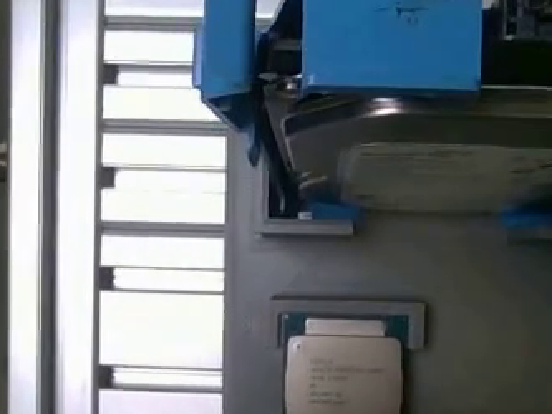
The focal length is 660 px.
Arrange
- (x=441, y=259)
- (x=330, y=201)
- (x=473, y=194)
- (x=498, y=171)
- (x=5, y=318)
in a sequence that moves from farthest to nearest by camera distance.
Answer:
(x=5, y=318)
(x=441, y=259)
(x=330, y=201)
(x=473, y=194)
(x=498, y=171)

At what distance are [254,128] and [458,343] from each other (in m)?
0.155

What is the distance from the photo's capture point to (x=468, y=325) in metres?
0.241

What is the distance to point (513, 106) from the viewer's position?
0.335 ft

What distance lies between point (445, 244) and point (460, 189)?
0.208ft

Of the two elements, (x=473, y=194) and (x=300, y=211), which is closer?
(x=473, y=194)

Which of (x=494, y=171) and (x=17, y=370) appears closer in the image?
(x=494, y=171)

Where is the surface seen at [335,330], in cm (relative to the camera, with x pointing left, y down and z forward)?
(-2.2, 4.5, 23.4)

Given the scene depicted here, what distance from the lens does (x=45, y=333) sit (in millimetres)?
261

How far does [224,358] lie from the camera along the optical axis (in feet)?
0.811

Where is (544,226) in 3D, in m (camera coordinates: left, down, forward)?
(-0.093, 0.006, 0.222)

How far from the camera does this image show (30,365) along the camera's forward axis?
258mm

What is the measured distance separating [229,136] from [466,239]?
98 millimetres

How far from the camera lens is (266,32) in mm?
104

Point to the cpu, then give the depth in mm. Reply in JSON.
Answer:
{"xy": [343, 385], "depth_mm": 230}

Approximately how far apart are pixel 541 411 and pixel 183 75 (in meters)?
0.190

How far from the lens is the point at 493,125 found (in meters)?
0.109

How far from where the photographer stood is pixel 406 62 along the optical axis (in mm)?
95
